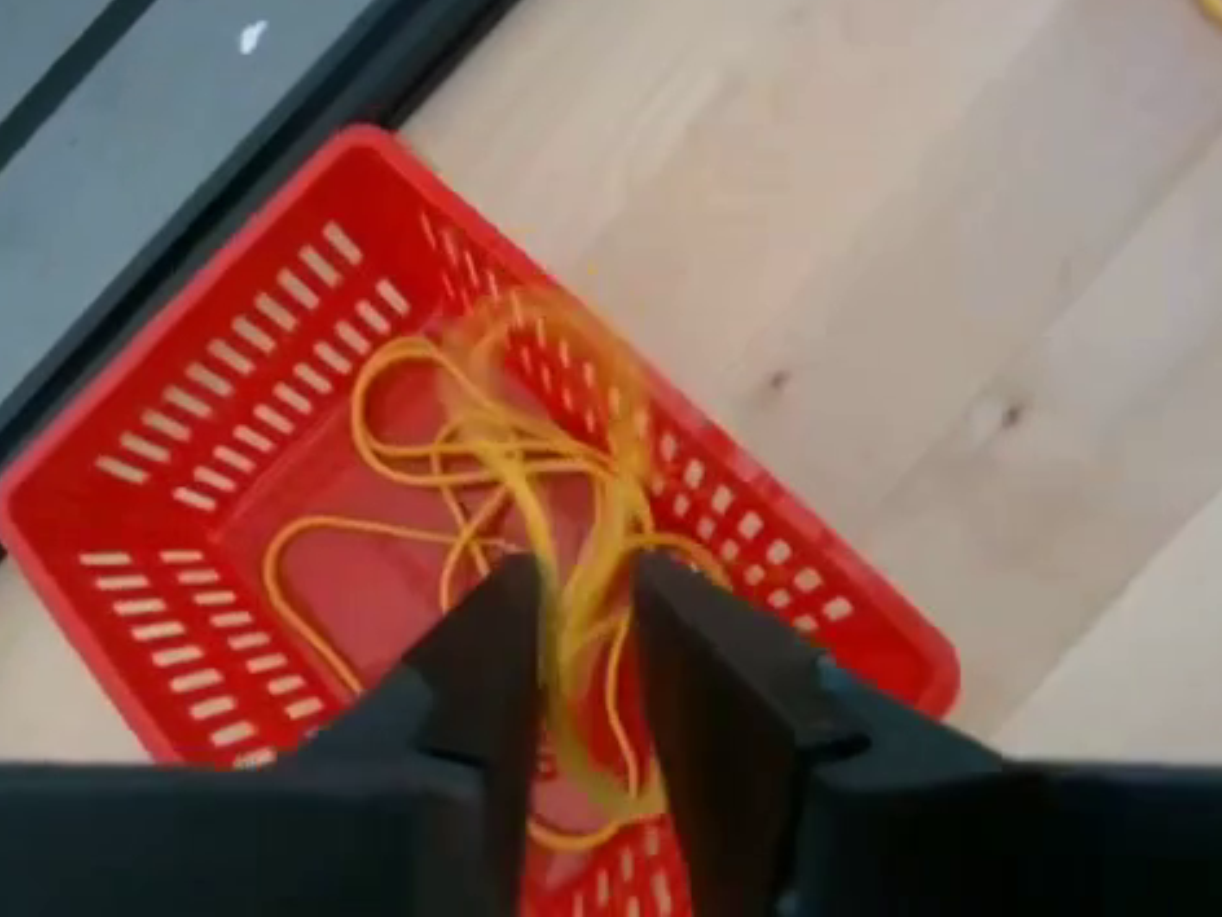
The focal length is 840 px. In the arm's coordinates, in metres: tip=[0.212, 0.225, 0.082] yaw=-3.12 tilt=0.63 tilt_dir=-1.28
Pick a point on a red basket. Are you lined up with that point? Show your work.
Red basket: pixel (195, 477)
Spot straight below the gripper: (630, 638)
Error right in the image ≈ -0.101 m
Error up in the image ≈ 0.037 m
Image right, in the arm's axes = (cos(yaw), sin(yaw)) = (cos(-3.12), sin(-3.12)) = (-1.000, -0.022)
Image up, in the arm's axes = (-sin(yaw), cos(yaw)) = (0.022, -1.000)
Move = error right · image right + error up · image up = -0.101 · (-1.000, -0.022) + 0.037 · (0.022, -1.000) = (0.102, -0.035) m
New position = tip + move = (0.212, 0.225) + (0.102, -0.035) = (0.314, 0.190) m
Length of the move = √(0.102² + (-0.035)²) = 0.108 m
Lined up (within 0.02 m)? 0.108 ≥ 0.02, so no
